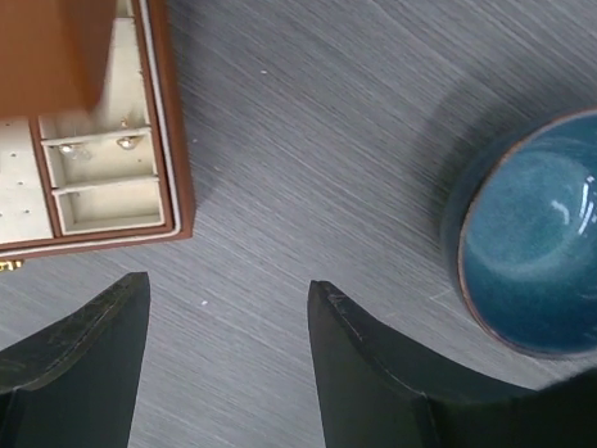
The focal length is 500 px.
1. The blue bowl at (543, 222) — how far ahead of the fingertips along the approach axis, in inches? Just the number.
5.0
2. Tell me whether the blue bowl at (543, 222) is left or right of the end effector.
right
